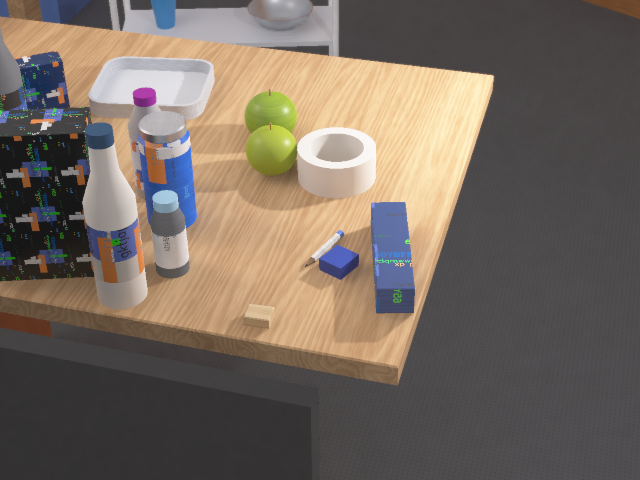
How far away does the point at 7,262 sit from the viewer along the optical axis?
135.0 cm

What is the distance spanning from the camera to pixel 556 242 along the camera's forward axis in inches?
107.96

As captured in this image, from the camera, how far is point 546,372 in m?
2.36

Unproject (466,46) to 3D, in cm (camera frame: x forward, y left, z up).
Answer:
(362.1, -48.0, 63.4)

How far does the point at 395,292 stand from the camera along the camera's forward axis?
129.1 centimetres

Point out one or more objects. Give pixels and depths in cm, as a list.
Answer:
- block (339,262): 136.2 cm
- jar (167,161): 137.6 cm

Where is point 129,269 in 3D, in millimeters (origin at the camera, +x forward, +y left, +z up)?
(1292, 223, -34)

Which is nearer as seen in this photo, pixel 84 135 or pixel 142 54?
pixel 84 135

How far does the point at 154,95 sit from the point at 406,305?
0.43 meters

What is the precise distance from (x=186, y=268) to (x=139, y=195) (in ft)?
0.62

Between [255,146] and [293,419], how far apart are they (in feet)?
2.57

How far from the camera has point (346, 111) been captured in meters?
1.70

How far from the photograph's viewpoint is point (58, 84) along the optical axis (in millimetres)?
1659

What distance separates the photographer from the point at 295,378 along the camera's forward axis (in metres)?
2.36

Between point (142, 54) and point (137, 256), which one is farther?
point (142, 54)

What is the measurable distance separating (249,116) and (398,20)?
2296mm

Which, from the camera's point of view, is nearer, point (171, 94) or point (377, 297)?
point (377, 297)

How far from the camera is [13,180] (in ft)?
4.20
